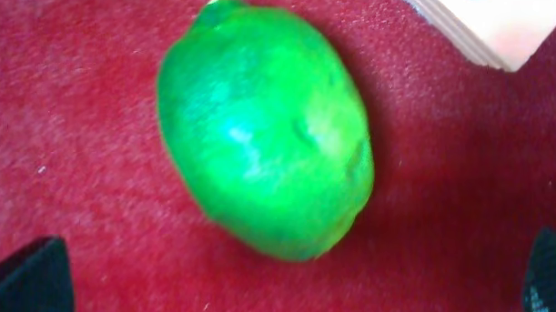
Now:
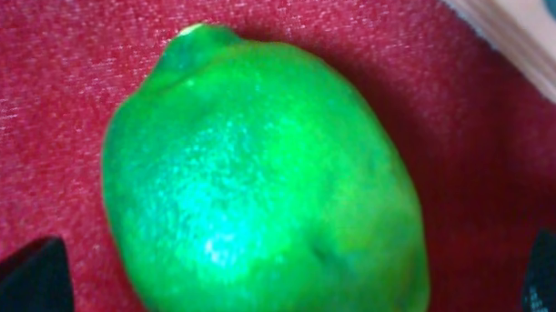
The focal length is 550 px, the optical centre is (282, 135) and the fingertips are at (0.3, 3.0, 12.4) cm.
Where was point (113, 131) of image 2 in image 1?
[164, 62]
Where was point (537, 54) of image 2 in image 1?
[453, 21]
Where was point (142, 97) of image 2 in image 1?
[186, 40]
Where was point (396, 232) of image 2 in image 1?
[348, 126]
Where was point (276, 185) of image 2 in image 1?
[272, 87]
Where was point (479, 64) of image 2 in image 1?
[420, 35]
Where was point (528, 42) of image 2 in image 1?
[445, 12]
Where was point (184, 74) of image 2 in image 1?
[213, 24]
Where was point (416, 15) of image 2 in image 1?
out of view
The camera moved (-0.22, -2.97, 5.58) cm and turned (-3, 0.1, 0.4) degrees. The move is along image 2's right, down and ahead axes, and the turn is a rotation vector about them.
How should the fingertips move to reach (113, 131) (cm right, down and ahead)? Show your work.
Same point in image 1: (164, 62)
Lens distortion: small
With the camera's turn undone = (164, 62) rotated by (3, -0.1, -0.4) degrees = (161, 33)
Shift in y = 33 - 131 = -98 px
Pixels from centre = 33 - 135 = -102 px
Depth = (focal length * move down - pixels from centre * move ahead) / shift = (550 * (-2.97) - (-102) * 5.58) / (-98) = (-1633.5 - (-569.16)) / (-98) = -1064.34 / (-98) = 10.9 cm
Right of the camera = (x - centre x) * depth / focal length = (113 - 282) * 10.9 / 550 = -3.3 cm
Down from the camera = (y - centre y) * depth / focal length = (131 - 135) * 10.9 / 550 = -0.1 cm
From the fingertips = (right, down, depth) - fingertips = (-3.3, -0.1, 10.9) - (0.3, 3.0, 12.4) = (-3.6, -3.1, -1.5) cm
Between the fingers? no
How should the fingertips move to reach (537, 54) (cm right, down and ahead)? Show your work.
Same point in image 1: (453, 21)
Lens distortion: small
With the camera's turn undone = (453, 21) rotated by (3, -0.1, -0.4) degrees = (453, -11)
Shift in x = 453 - 537 = -84 px
Pixels from centre = 453 - 282 = 171 px
Depth = (focal length * move right - pixels from centre * move ahead) / shift = (550 * (-0.22) - 171 * 5.58) / (-84) = (-121 - 954.18) / (-84) = -1075.18 / (-84) = 12.8 cm
Right of the camera = (x - centre x) * depth / focal length = (537 - 282) * 12.8 / 550 = 5.9 cm
Down from the camera = (y - centre y) * depth / focal length = (54 - 135) * 12.8 / 550 = -1.9 cm
From the fingertips = (right, down, depth) - fingertips = (5.9, -1.9, 12.8) - (0.3, 3.0, 12.4) = (5.6, -4.9, 0.4) cm
Between the fingers? no
